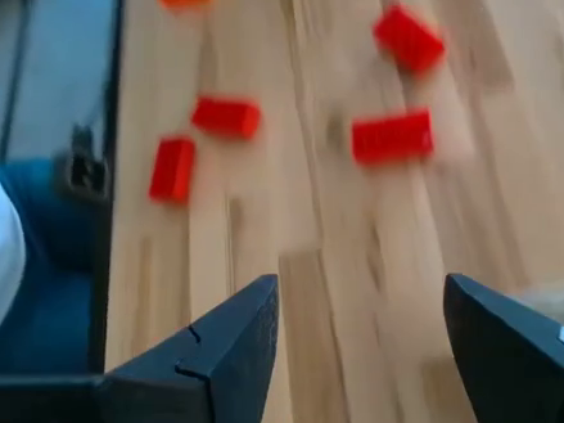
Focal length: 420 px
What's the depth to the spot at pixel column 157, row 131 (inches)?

18.4 inches

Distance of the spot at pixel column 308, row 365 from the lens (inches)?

12.6 inches

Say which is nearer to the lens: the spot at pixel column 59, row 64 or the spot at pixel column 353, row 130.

the spot at pixel column 353, row 130

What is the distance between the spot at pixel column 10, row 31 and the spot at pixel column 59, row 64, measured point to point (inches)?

17.4 inches

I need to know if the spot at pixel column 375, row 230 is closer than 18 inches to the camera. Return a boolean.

true

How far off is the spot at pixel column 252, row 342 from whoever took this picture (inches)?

3.2 inches

